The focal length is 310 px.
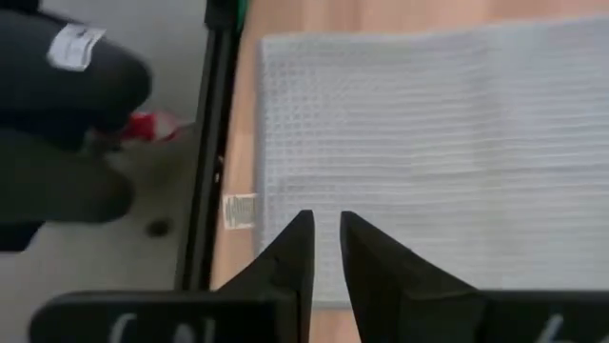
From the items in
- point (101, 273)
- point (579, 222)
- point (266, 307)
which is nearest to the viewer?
point (266, 307)

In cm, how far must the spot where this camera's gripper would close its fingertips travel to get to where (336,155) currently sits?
12.3

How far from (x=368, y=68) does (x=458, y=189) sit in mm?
108

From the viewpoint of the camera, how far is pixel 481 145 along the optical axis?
0.215 m

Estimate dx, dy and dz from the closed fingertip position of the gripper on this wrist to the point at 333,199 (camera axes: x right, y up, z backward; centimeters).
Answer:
(1.0, -0.2, -11.5)

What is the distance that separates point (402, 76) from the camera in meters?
0.228

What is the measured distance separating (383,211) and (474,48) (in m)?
0.136

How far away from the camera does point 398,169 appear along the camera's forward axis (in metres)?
0.221

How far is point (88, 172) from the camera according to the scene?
0.592 metres

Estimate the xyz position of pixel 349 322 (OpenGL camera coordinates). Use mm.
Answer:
(31, -105, -214)

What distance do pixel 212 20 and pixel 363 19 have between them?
0.119m

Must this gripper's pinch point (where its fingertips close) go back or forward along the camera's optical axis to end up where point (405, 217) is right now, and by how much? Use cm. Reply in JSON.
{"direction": "forward", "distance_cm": 10.8}

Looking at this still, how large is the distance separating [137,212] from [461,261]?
1086 millimetres

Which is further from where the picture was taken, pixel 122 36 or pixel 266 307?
pixel 122 36

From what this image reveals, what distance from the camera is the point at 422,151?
0.722 feet

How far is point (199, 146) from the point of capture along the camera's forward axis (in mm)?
240

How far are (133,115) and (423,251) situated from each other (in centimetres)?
87.8

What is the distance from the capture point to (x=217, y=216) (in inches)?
9.31

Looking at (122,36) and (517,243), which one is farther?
(122,36)

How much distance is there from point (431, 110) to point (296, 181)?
0.110m

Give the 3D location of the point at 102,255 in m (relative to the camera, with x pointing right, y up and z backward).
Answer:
(-0.698, -0.293, -1.055)

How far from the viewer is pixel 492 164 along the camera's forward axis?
213mm

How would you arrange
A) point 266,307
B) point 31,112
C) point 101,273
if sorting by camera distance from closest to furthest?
point 266,307, point 31,112, point 101,273

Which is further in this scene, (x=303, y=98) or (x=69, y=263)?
(x=69, y=263)

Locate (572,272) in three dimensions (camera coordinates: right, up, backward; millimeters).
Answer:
(172, -65, -198)

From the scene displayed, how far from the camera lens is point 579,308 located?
0.115 feet

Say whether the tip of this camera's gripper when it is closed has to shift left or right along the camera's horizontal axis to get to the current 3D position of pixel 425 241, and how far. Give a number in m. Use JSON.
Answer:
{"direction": "right", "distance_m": 0.073}
